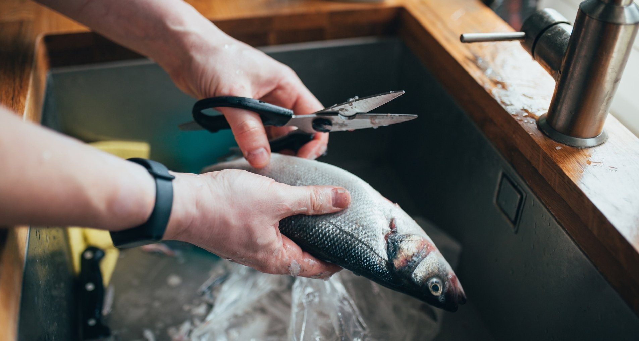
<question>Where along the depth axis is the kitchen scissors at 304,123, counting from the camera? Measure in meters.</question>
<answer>Close to 0.592 meters.</answer>
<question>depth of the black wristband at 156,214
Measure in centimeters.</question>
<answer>Close to 44.7 centimeters.</answer>
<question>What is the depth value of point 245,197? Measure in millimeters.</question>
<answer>I'd estimate 499 millimeters.</answer>
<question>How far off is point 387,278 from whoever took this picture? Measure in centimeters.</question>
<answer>Estimated at 54.2 centimeters.</answer>
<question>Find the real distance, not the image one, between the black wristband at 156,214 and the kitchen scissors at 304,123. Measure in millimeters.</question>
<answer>Roughly 194 millimeters in a straight line.</answer>
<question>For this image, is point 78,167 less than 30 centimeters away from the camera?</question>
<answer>no</answer>
